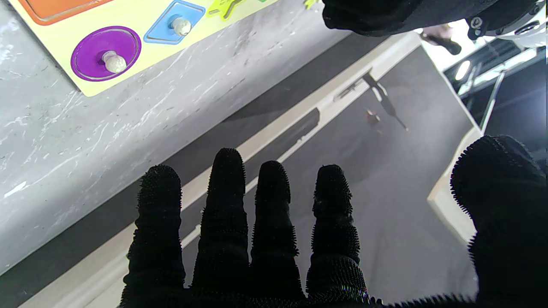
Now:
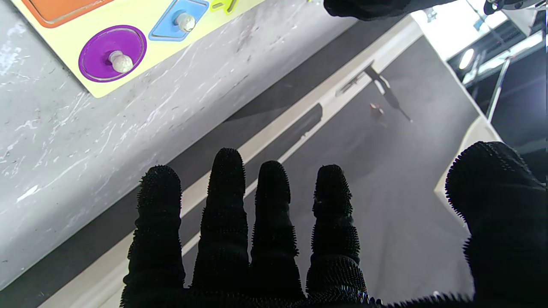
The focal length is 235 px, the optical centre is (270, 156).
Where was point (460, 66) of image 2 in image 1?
[456, 77]
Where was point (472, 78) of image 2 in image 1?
[468, 90]
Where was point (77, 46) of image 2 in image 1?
[70, 45]
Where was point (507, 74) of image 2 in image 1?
[501, 87]
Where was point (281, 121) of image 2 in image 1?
[277, 125]
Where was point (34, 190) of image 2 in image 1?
[23, 186]
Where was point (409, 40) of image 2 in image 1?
[407, 50]
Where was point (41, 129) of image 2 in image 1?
[31, 126]
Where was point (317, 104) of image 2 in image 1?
[315, 109]
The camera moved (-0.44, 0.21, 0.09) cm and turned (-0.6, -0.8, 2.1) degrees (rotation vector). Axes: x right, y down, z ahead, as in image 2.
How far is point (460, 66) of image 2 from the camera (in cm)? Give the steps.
Same point in image 1: (456, 77)
Lens distortion: small
Corrected for the turn = (456, 77) rotated by (0.6, 0.8, -2.1) degrees = (459, 66)
Shift in x = 459 - 460 = -1 px, too small to triangulate
Depth ≈ 352.0 cm
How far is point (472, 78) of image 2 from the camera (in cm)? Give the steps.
Same point in image 1: (468, 90)
Lens distortion: small
Corrected for the turn = (468, 90) rotated by (0.6, 0.8, -2.1) degrees = (472, 79)
Shift in y = 79 - 78 = 1 px, too small to triangulate
Depth ≈ 339.5 cm
